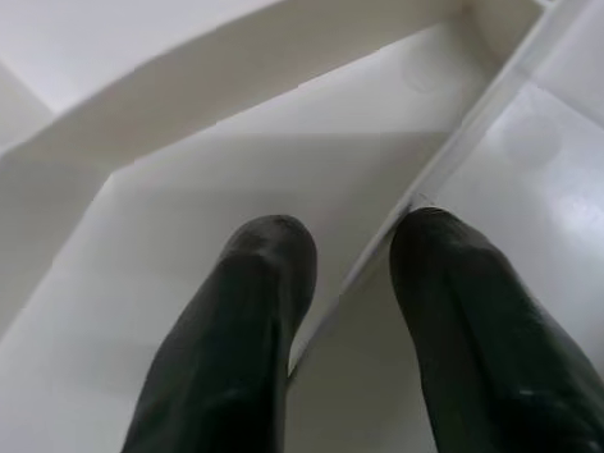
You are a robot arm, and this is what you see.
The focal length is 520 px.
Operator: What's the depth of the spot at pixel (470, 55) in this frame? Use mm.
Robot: 115
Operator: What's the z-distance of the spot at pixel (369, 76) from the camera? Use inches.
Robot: 4.9
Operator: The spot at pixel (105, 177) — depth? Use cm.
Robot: 14.1
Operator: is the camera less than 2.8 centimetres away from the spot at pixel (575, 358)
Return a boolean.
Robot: false
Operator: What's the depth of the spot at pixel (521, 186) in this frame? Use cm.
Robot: 10.8
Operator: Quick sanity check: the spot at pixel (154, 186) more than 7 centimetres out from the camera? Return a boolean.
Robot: true
